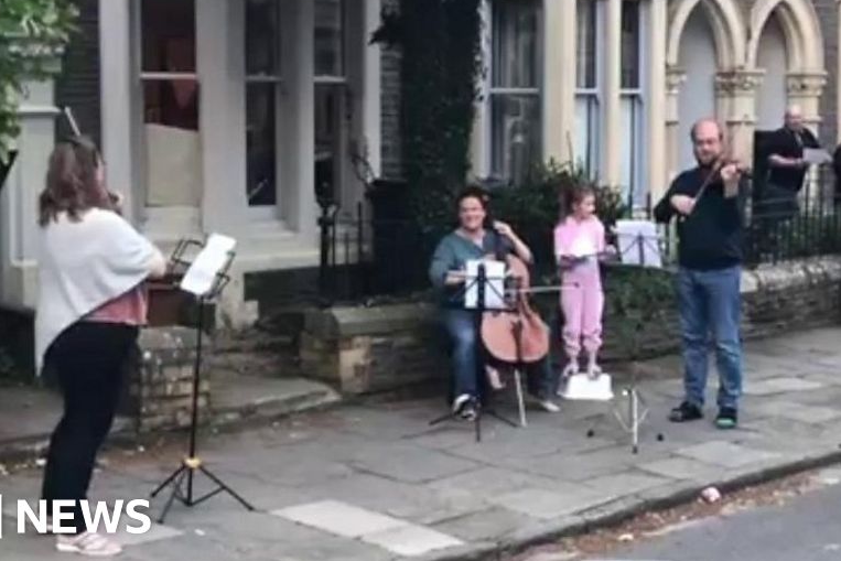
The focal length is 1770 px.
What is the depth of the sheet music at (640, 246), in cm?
1128.1
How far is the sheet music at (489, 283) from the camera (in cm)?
1055.5
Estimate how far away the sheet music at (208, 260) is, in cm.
781.6
